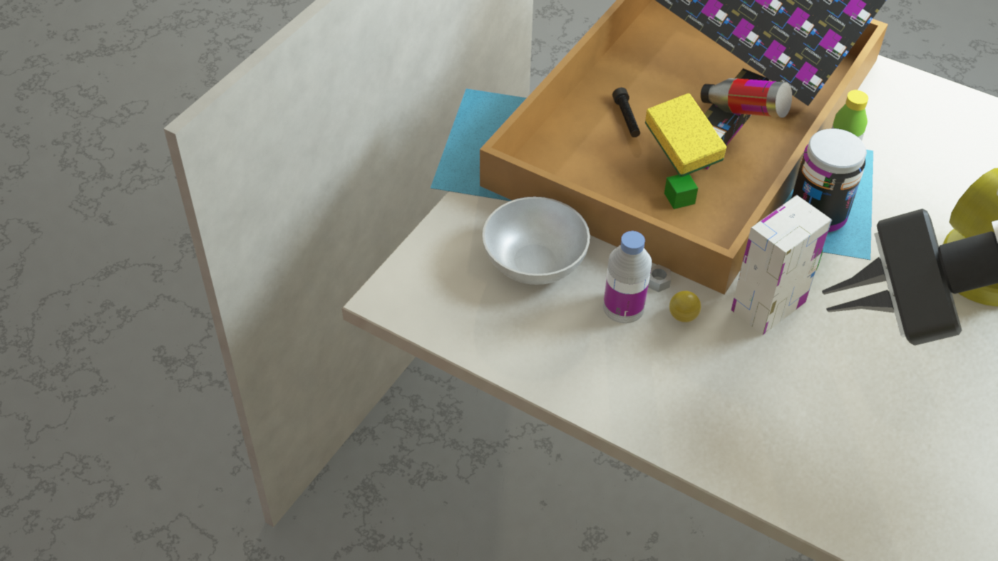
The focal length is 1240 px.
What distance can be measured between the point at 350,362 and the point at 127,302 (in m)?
0.660

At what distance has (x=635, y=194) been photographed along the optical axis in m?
1.836

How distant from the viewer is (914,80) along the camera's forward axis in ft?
6.634

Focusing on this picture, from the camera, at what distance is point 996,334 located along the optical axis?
1676mm

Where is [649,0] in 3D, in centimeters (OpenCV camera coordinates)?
(26.0, -48.4, 213.7)

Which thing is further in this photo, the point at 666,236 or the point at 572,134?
the point at 572,134

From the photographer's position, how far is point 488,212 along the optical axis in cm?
181.4

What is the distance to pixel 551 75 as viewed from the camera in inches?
74.86

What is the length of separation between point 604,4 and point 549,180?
6.035 ft

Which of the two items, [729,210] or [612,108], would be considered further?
[612,108]

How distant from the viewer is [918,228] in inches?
56.17

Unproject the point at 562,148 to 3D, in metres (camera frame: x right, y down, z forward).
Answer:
(0.098, -0.203, 1.899)

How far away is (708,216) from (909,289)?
436 mm

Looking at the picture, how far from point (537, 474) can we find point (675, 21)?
3.044ft

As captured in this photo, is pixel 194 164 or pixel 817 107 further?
pixel 817 107

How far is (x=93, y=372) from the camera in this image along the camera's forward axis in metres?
2.611

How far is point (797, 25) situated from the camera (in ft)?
6.219

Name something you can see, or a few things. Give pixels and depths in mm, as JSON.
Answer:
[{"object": "box", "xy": [780, 264], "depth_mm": 1563}, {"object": "bottle", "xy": [749, 97], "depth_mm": 1836}]
